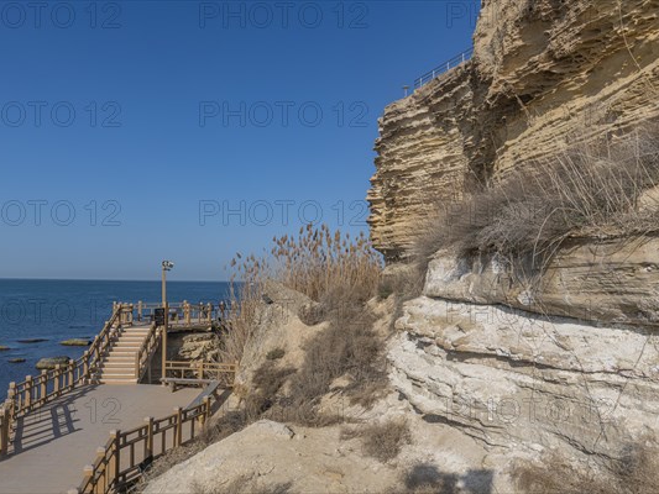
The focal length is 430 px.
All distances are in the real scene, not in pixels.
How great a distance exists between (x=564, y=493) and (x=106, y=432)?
367 inches

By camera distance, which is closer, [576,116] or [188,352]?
[576,116]

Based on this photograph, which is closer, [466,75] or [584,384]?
[584,384]

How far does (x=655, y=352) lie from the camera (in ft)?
12.7

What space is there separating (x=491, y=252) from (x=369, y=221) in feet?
29.1

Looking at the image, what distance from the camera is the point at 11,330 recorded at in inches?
1708

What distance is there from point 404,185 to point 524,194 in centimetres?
701

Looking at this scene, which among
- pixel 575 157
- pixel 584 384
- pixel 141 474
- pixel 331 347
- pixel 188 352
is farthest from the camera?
pixel 188 352

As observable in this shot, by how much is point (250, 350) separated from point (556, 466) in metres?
9.12

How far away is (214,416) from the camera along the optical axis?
10369 millimetres

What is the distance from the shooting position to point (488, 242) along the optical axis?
18.3ft

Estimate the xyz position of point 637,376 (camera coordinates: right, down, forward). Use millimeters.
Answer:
(2802, 1177, 3949)

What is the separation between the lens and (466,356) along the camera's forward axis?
5.56 metres

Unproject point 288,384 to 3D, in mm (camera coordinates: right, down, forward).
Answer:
(-956, 3222, 9949)

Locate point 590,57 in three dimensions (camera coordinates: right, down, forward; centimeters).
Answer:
(387, -282, 643)

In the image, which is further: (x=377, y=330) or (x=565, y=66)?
(x=377, y=330)

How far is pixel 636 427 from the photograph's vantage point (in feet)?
12.8

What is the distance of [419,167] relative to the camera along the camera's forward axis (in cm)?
1215

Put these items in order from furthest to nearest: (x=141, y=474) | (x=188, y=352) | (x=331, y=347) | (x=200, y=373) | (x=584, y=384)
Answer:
(x=188, y=352) > (x=200, y=373) > (x=331, y=347) > (x=141, y=474) > (x=584, y=384)

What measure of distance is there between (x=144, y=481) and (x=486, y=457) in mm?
5789

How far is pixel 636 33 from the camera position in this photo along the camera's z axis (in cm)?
576

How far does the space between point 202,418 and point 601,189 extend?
30.8 ft

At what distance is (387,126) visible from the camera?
42.9 ft
